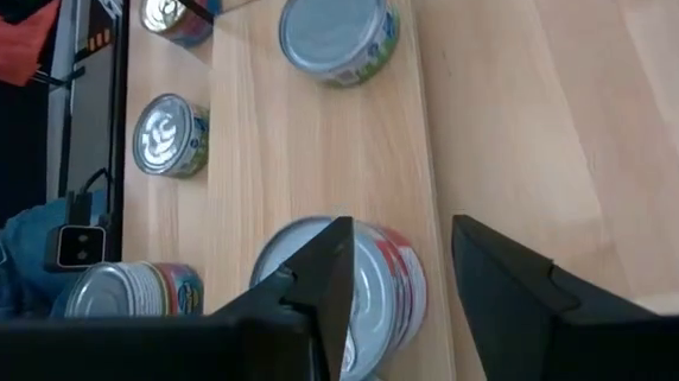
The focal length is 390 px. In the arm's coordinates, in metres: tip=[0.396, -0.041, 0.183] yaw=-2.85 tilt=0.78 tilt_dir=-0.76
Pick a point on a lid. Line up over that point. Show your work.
Lid: at (334, 13)
Where the gripper would land: (497, 264)
Error right in the image ≈ -0.080 m
Error up in the image ≈ 0.167 m
Image right, in the arm's axes = (cos(yaw), sin(yaw)) = (cos(-2.85), sin(-2.85)) = (-0.958, -0.287)
Image up, in the arm's axes = (-sin(yaw), cos(yaw)) = (0.287, -0.958)
Move = error right × image right + error up × image up = -0.080 × (-0.958, -0.287) + 0.167 × (0.287, -0.958) = (0.125, -0.137) m
Target = tip + move = (0.396, -0.041) + (0.125, -0.137) = (0.521, -0.178) m
Distance to move = √(0.125² + (-0.137)²) = 0.185 m
Lined up to begin with (within 0.02 m)? 0.185 ≥ 0.02, so no
